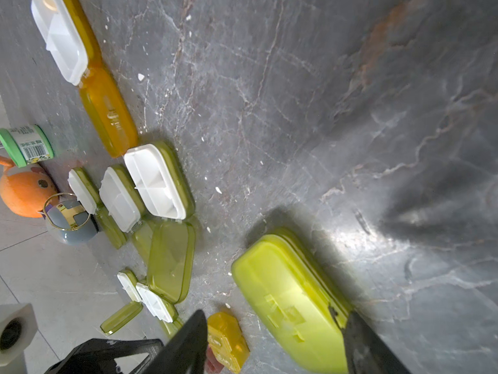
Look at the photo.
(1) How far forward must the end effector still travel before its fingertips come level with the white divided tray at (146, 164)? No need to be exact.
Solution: Approximately 12 cm.
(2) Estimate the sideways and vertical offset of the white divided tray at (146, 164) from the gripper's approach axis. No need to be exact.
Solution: Move the gripper 12 cm left and 3 cm up.
